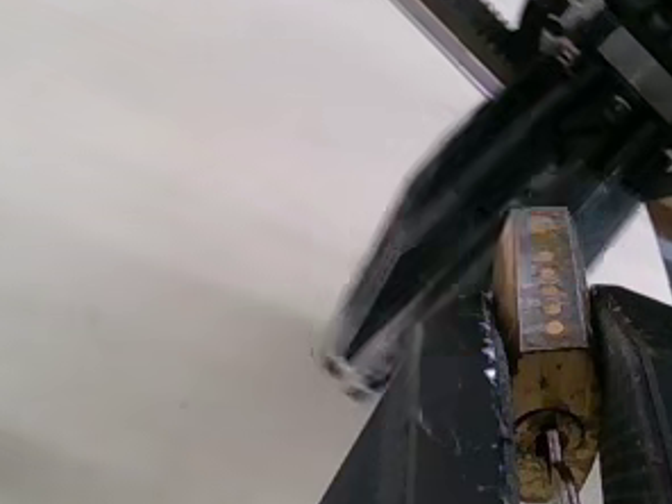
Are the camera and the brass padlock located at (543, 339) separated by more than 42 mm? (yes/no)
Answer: Yes.
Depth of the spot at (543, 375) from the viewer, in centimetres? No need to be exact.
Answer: 9 cm.
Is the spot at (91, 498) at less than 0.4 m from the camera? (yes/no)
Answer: Yes.
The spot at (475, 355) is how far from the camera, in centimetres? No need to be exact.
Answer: 8 cm.
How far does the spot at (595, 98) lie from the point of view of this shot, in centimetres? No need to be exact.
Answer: 15 cm.
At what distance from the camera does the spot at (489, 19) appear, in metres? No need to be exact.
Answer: 0.17 m.
